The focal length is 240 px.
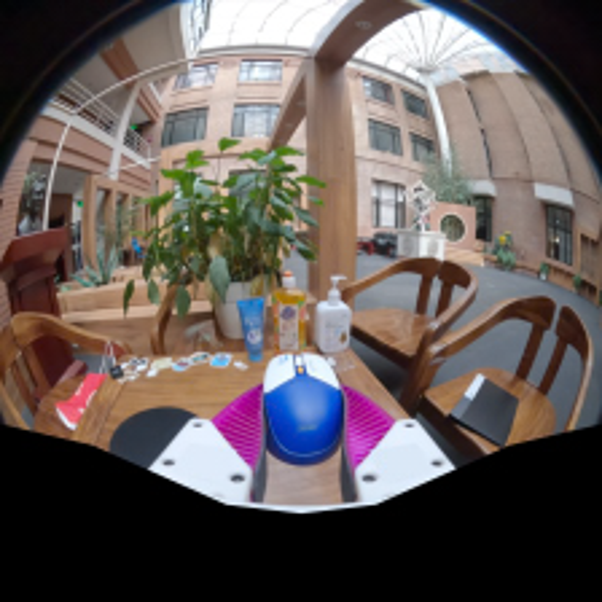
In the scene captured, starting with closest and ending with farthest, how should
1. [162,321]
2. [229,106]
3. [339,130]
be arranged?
[162,321] → [339,130] → [229,106]

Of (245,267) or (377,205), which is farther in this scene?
(377,205)

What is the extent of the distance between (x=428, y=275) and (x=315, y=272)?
833mm

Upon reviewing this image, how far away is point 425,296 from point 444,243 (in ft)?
16.81

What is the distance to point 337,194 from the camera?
153.8cm

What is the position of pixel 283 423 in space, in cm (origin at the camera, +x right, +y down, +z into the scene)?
(-1.0, 6.9, 11.9)

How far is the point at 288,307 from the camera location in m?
0.55

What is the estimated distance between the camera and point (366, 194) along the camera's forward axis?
7.19m

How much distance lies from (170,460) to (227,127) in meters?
7.90

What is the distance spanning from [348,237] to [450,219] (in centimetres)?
593.1

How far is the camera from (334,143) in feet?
4.67

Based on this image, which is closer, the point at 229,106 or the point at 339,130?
the point at 339,130

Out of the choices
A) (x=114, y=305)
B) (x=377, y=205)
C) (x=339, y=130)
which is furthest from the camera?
(x=377, y=205)

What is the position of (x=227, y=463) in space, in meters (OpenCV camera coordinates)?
(-0.029, 0.063, 0.071)

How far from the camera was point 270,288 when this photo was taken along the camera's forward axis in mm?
979

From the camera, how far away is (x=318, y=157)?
149.8 cm

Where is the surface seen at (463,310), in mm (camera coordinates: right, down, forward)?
(738, 46, 882)

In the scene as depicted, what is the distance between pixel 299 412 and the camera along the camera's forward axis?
12.1 cm

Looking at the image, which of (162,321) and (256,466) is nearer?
(256,466)

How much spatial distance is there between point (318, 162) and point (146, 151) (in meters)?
7.44

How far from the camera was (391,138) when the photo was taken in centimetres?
656.2

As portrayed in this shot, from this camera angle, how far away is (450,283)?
45.99 inches

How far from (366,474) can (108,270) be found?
3302 mm
